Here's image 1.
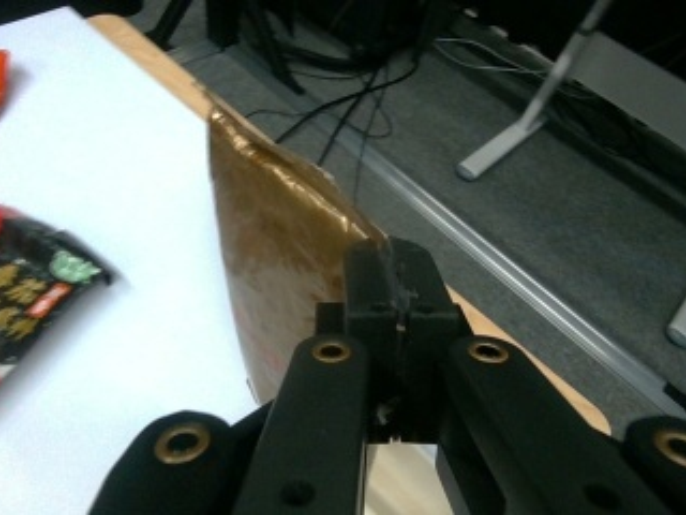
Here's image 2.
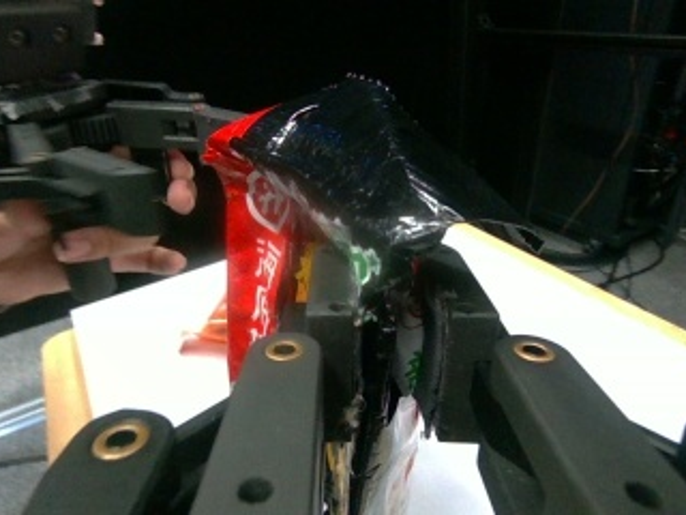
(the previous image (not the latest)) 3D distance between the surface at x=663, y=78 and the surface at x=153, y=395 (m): 1.56
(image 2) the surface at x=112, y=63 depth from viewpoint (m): 1.05
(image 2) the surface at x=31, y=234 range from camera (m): 0.22
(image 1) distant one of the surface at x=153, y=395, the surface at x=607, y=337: surface at x=607, y=337
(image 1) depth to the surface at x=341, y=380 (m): 0.07
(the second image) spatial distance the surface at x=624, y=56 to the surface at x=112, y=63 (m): 1.32
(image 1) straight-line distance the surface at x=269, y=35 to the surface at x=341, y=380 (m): 1.65
